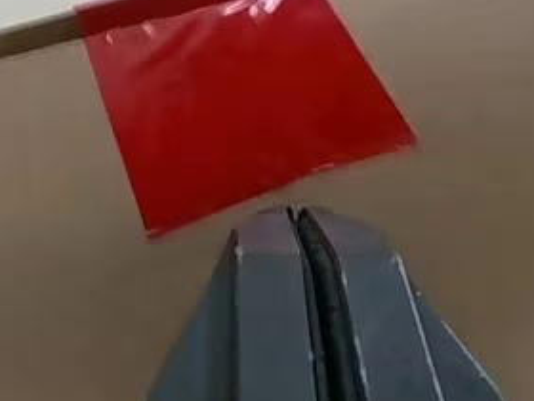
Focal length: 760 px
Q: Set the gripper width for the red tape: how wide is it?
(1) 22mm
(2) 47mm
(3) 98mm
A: 2
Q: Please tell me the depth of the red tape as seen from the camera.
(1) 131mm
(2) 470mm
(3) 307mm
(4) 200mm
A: 1
